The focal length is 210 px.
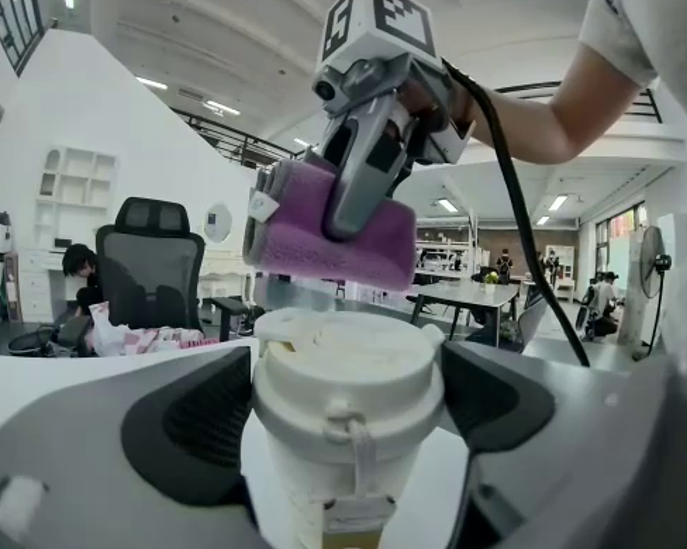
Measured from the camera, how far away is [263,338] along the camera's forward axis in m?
0.079

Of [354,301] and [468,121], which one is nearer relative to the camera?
[468,121]

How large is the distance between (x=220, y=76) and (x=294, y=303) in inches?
261.49

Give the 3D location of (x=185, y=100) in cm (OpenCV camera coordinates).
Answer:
(-509.8, -528.0, 442.1)

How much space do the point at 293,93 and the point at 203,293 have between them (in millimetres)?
6394

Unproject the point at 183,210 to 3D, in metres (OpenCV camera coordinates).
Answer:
(-0.803, -0.299, 0.888)

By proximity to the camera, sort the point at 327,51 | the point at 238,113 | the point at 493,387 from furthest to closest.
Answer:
the point at 238,113, the point at 327,51, the point at 493,387

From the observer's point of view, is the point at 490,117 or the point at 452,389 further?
the point at 490,117

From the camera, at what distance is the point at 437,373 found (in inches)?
3.07

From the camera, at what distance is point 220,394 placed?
0.060 m

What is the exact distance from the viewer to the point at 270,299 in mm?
3987

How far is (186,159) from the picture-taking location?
7.696ft

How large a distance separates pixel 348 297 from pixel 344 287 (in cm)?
29.7

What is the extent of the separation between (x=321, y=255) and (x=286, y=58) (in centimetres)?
701.5

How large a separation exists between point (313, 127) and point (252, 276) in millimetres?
6110

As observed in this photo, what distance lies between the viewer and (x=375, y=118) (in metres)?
0.109

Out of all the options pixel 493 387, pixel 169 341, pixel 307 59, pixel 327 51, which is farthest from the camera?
pixel 307 59

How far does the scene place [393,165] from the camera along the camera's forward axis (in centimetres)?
12.3

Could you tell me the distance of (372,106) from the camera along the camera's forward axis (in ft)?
0.371

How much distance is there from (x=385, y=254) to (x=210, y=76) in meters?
7.714

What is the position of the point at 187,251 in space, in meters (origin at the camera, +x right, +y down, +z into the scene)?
(-0.788, -0.099, 0.938)

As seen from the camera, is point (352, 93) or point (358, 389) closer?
point (358, 389)

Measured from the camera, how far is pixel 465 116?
15.6cm
